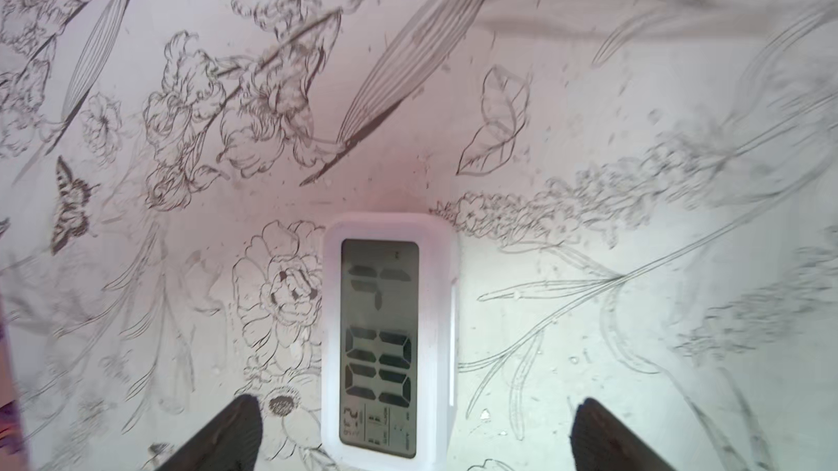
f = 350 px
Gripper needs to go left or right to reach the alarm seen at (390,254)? It's left for the alarm seen at (390,254).
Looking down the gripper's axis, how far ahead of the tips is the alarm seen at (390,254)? I'd say 10.0 cm.
